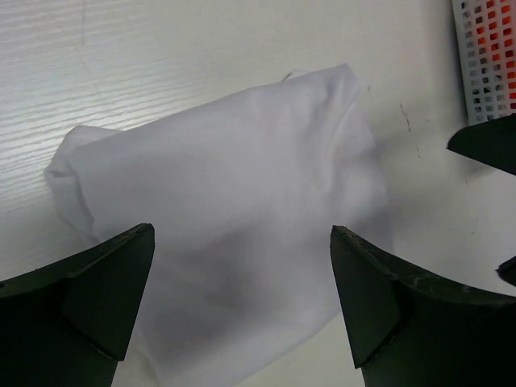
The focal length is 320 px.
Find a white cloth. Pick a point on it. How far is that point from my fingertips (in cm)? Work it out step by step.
Where the fingertips would meet: at (240, 232), depth ≈ 14.9 cm
White cloth: at (243, 179), depth ≈ 25.5 cm
Forward = object depth - fingertip depth = 25.5 - 14.9 = 10.6 cm
Right of the fingertips ≈ -0.2 cm
Down from the fingertips ≈ -3.1 cm
Straight-line distance = sqrt(forward^2 + right^2 + down^2) = sqrt(10.6^2 + (-0.2)^2 + (-3.1)^2) = 11.0 cm
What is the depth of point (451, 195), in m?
0.384
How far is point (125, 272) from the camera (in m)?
0.118
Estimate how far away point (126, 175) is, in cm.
21.5
